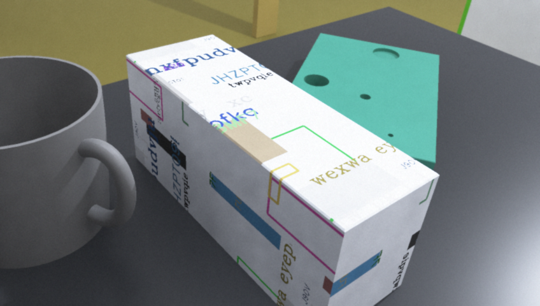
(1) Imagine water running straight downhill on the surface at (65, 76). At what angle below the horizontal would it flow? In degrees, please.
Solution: 89
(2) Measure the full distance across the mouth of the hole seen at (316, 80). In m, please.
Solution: 0.022
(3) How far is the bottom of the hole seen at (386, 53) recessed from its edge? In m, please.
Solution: 0.003
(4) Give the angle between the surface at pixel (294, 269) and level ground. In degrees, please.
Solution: 90
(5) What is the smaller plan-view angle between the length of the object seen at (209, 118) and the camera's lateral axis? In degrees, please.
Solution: 50
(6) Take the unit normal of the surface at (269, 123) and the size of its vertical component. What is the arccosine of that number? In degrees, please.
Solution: 0
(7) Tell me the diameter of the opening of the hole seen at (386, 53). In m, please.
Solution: 0.026
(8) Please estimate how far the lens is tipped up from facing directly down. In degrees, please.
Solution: 54
